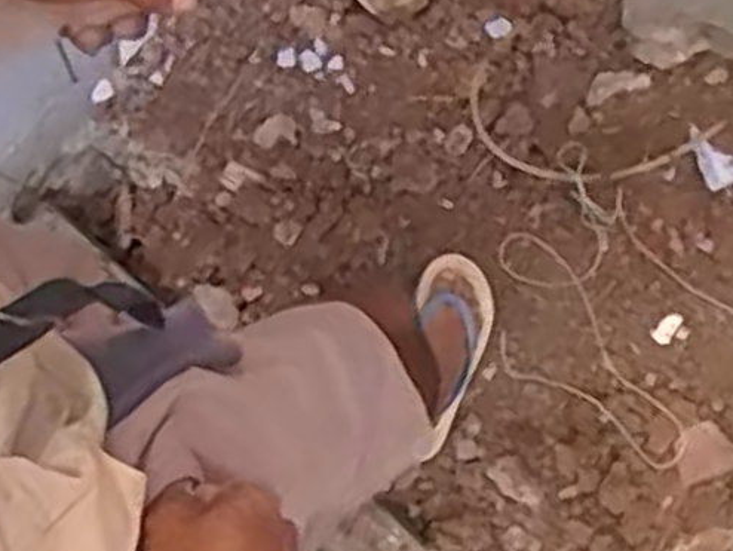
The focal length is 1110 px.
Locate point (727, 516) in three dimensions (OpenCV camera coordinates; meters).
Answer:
(0.472, 0.315, 1.409)

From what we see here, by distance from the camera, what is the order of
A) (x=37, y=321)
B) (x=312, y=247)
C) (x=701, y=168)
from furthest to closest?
(x=312, y=247) > (x=701, y=168) > (x=37, y=321)

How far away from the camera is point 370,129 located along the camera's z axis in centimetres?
151.5

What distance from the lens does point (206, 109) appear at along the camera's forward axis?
1553mm

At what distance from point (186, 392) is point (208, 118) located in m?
0.987

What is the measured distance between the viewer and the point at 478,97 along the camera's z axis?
1487 millimetres

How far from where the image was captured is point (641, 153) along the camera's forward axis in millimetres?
1393

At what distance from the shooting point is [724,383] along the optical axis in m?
1.443

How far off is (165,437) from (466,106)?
0.973 metres

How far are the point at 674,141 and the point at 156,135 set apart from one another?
27.97 inches

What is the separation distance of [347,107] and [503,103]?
0.212 m

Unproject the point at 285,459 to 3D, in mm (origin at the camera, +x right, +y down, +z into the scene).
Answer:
(-49, 113, 688)

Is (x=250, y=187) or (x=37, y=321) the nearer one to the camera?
(x=37, y=321)

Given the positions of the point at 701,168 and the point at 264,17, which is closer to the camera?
the point at 701,168

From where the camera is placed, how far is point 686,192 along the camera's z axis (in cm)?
145.4

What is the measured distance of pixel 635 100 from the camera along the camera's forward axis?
140.3 centimetres

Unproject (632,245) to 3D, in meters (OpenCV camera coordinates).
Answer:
(0.359, -0.040, 1.475)

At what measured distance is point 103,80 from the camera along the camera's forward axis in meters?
1.545

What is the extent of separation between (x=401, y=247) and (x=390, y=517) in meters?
0.366

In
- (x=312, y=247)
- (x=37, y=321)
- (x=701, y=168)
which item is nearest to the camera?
(x=37, y=321)

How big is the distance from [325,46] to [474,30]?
0.202m

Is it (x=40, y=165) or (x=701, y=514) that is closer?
(x=701, y=514)

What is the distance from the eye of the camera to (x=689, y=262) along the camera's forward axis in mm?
1468
